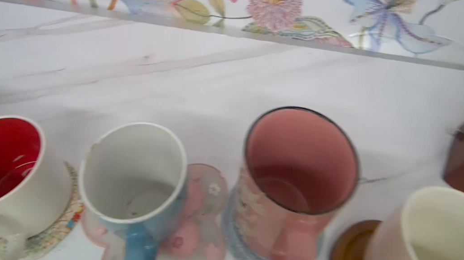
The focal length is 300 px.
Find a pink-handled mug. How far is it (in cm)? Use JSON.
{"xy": [299, 169], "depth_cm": 31.0}
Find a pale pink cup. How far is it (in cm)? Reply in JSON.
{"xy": [443, 240], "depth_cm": 25.4}
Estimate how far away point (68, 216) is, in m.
0.315
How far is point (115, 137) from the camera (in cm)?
26.1
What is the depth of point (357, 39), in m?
0.525
